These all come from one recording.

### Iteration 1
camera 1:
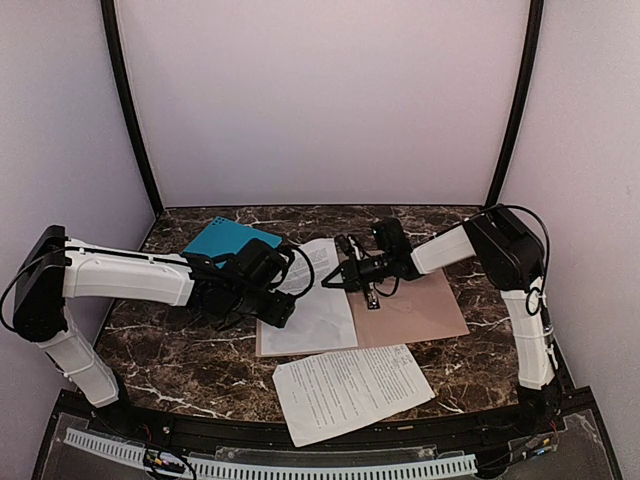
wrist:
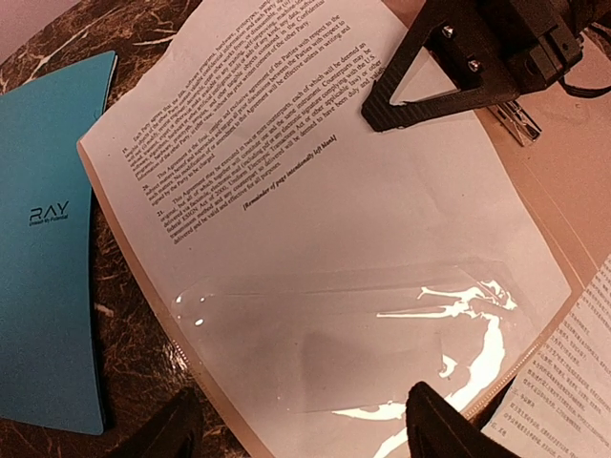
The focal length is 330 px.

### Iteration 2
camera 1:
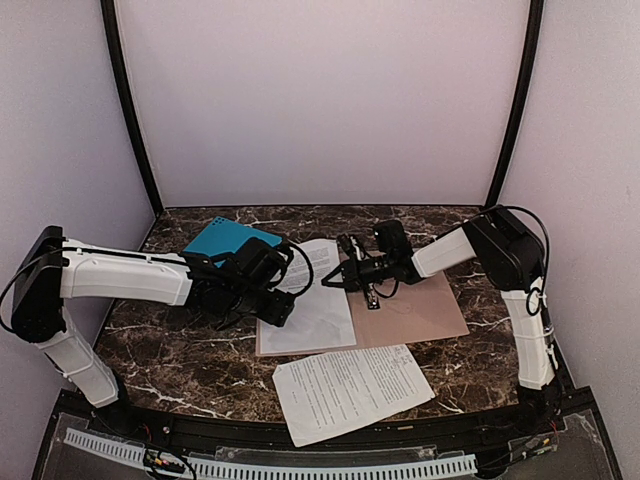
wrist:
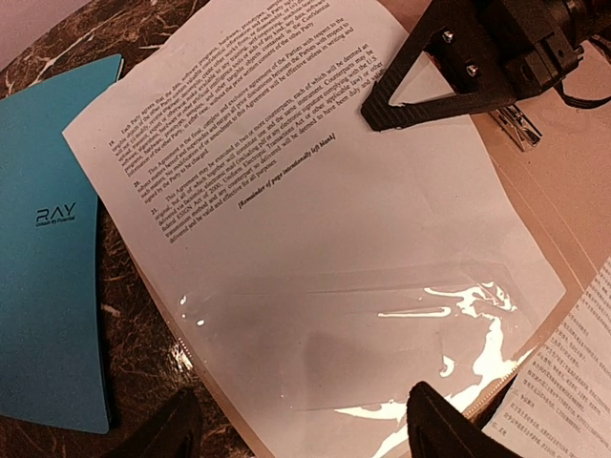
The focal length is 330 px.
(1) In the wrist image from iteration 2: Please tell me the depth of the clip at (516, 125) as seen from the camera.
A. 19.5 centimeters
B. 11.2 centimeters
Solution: A
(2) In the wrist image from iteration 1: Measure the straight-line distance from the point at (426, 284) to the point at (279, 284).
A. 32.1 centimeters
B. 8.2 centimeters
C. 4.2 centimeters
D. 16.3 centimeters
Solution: B
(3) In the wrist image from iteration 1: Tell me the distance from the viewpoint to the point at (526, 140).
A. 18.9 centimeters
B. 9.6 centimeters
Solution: A
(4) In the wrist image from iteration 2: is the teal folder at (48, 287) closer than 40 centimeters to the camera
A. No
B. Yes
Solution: B
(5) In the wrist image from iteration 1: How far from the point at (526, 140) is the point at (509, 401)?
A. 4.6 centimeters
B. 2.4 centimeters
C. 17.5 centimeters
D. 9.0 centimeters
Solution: C
